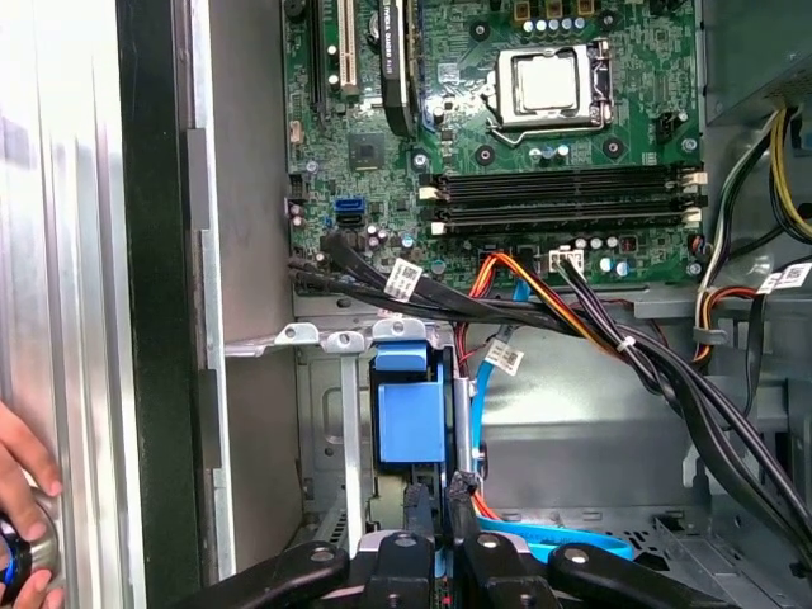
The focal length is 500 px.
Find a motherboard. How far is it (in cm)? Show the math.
Position in the image: (463, 130)
Endpoints: (288, 144), (700, 144)
Size in pixels = 700 − 288 = 412 px
Real size ≈ 24.5 cm
Depth = focal length × real size / size in pixels = 500 × 24.5 / 412 = 29.7 cm
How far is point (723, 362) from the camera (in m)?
0.267
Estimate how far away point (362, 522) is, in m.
0.171
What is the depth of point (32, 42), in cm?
33.9
